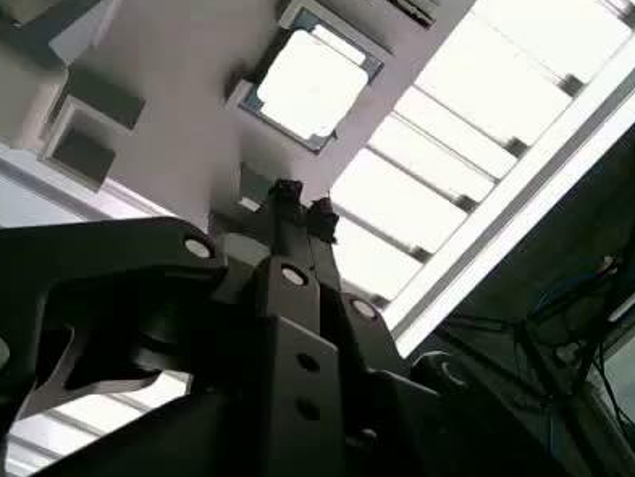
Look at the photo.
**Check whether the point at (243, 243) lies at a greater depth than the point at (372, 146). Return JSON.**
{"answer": false}

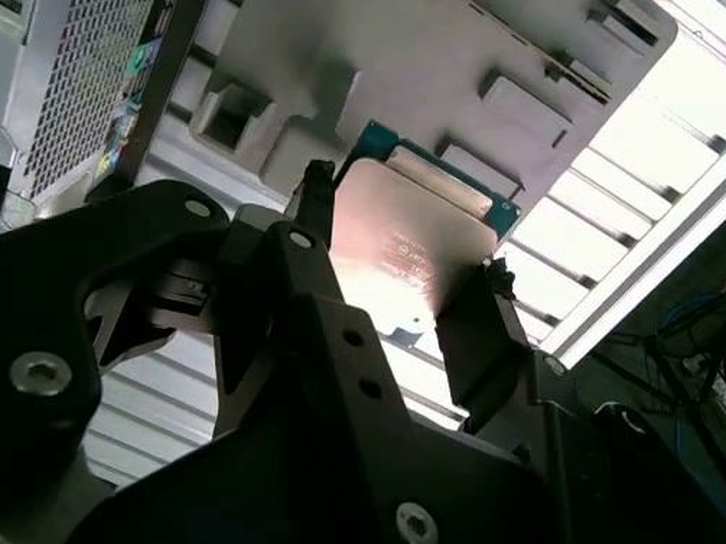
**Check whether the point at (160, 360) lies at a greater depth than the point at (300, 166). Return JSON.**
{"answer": true}

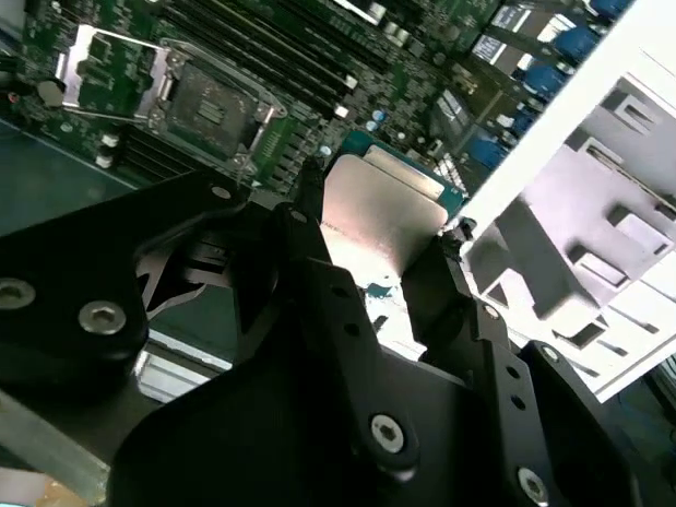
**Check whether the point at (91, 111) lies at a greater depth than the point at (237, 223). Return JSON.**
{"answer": true}

